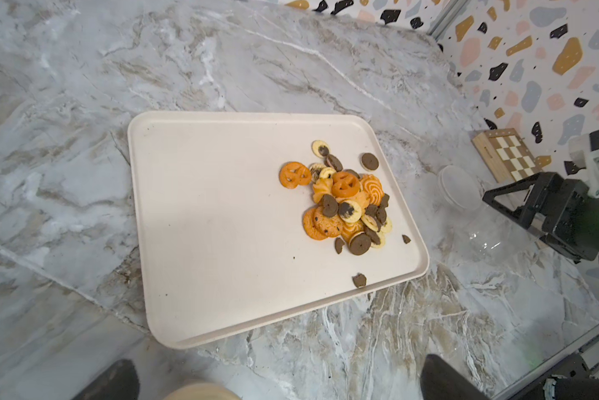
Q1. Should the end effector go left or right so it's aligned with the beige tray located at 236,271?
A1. left

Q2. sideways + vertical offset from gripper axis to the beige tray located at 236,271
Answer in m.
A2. left: 0.050 metres and down: 0.113 metres

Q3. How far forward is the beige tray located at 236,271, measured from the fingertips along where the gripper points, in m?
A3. about 0.194 metres

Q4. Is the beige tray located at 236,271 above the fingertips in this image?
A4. yes

